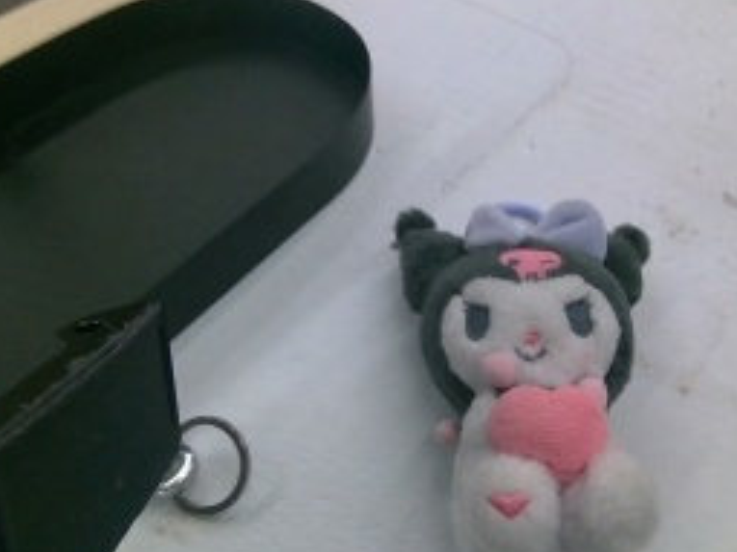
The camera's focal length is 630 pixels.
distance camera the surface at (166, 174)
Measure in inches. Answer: 11.4 inches.
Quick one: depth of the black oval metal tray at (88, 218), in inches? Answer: 10.9 inches.
